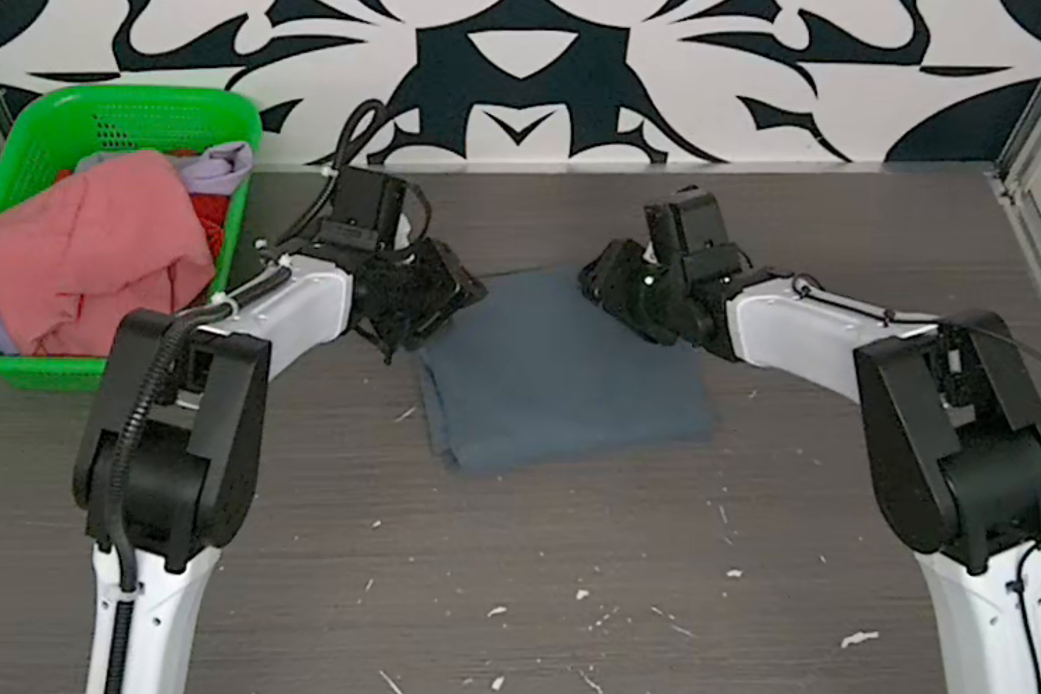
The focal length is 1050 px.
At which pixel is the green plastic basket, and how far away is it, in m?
(60, 127), 1.177 m
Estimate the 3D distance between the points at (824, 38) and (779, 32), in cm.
5.1
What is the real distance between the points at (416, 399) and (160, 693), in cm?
43.6
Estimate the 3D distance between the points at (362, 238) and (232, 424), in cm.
29.6
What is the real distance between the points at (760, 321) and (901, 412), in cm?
18.2
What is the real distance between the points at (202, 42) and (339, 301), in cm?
48.8
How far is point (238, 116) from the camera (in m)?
1.19
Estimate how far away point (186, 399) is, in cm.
61.6
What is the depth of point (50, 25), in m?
1.13
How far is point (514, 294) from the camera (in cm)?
105.7
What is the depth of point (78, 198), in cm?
101.9
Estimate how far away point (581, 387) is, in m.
1.02
